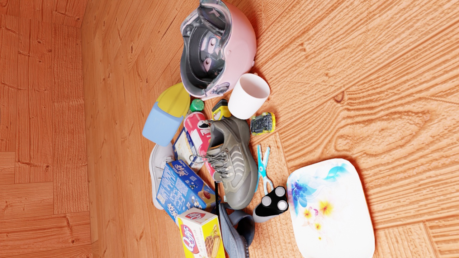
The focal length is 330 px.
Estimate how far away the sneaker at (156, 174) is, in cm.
119.3
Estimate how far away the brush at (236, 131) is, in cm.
93.7
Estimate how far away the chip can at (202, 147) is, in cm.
96.7
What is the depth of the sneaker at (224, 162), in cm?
80.0
